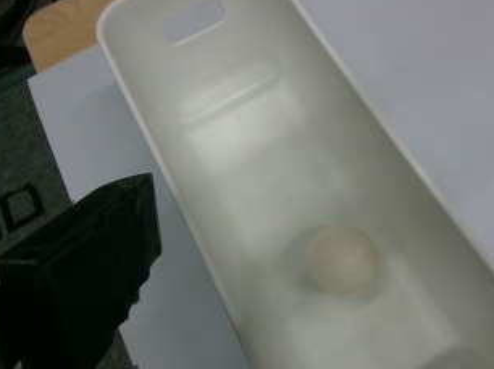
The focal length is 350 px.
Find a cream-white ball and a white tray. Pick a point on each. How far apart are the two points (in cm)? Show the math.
Cream-white ball: at (343, 252), depth ≈ 22.1 cm
White tray: at (284, 165), depth ≈ 24.7 cm
Offset across the image ≈ 6.7 cm
Depth offset = 24.7 − 22.1 = 2.6 cm
Straight-line distance = √(offset across the image² + depth offset²) = √(6.7² + 2.6²) = 7.2 cm
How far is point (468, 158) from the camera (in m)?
0.24
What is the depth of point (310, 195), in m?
0.24
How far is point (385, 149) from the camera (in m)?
0.16
